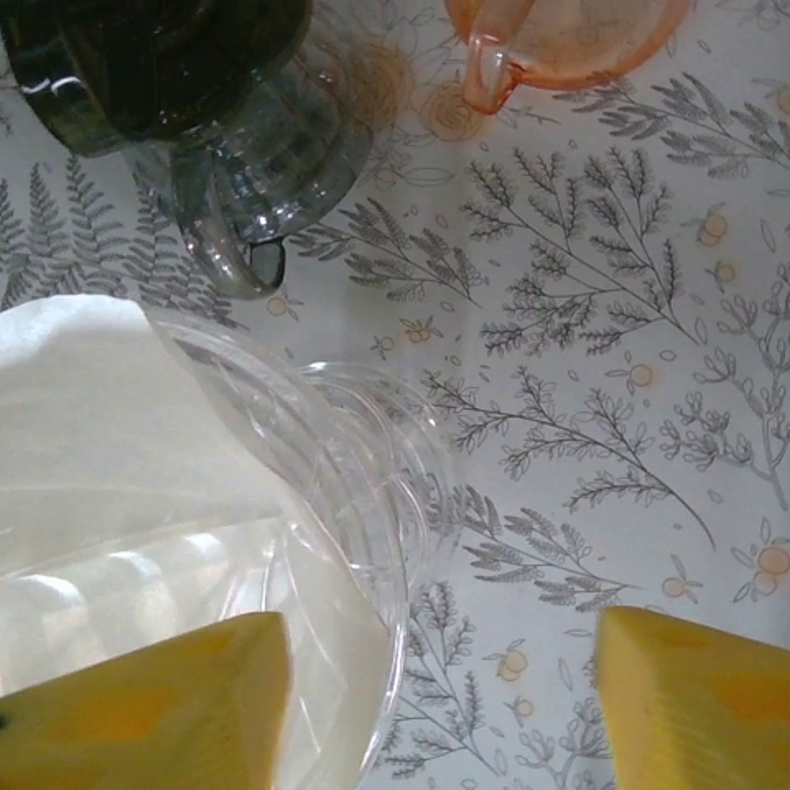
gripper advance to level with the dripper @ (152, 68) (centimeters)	13.5
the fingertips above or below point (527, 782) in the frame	above
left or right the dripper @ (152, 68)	left
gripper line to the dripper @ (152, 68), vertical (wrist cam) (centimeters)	7.9 up
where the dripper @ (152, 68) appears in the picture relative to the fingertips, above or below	above
